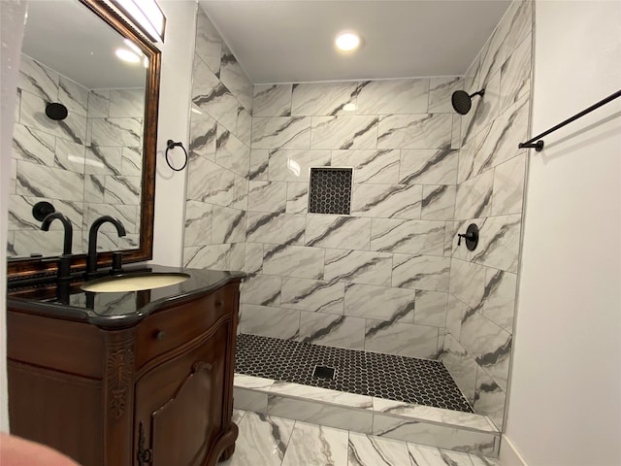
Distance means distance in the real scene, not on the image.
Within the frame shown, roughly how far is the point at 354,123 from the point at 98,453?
236 cm

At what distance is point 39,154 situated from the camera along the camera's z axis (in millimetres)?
834

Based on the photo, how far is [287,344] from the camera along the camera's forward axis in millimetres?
2254

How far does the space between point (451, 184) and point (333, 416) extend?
6.20ft

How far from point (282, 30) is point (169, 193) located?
51.9 inches

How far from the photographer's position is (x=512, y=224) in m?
1.30

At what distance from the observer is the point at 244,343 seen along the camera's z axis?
219cm

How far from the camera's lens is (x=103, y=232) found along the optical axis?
1094 mm

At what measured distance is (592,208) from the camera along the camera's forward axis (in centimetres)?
85

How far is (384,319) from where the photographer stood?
2174 millimetres

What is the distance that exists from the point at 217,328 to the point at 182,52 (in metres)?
1.51

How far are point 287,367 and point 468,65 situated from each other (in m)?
2.67

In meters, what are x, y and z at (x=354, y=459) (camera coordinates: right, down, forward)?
(0.22, 1.13, 1.25)

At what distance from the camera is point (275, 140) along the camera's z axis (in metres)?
2.34

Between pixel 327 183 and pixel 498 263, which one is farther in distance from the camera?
pixel 327 183

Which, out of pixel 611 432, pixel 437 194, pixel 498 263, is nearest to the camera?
pixel 611 432

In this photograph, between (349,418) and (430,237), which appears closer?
(349,418)

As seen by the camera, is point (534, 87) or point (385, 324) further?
point (385, 324)

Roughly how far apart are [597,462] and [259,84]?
9.73 ft

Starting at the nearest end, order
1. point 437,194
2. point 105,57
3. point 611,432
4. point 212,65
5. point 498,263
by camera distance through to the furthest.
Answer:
point 611,432 < point 105,57 < point 498,263 < point 212,65 < point 437,194

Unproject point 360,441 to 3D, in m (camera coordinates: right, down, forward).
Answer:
(0.27, 1.14, 1.38)

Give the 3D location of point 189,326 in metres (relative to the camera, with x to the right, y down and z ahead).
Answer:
(-0.39, 0.31, 0.82)

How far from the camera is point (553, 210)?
3.39 ft
